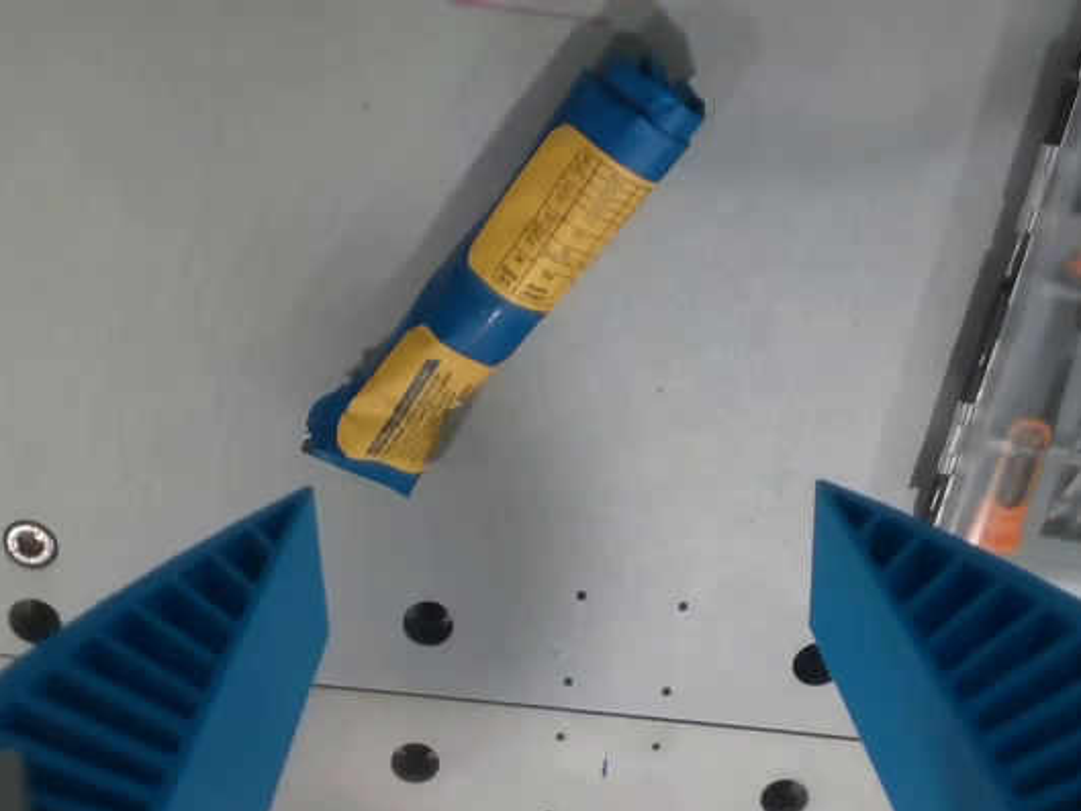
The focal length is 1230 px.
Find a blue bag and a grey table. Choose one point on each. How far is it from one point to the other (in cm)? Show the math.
Blue bag: pixel (509, 270), depth ≈ 34.9 cm
Grey table: pixel (162, 246), depth ≈ 37.8 cm
Gap across the image ≈ 10.8 cm
Depth gap = 37.8 - 34.9 = 2.9 cm
Total distance = √(gap across the image² + depth gap²) = √(10.8² + 2.9²) = 11.2 cm
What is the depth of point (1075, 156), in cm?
35.9
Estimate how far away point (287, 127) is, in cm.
36.3
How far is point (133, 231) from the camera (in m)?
0.376
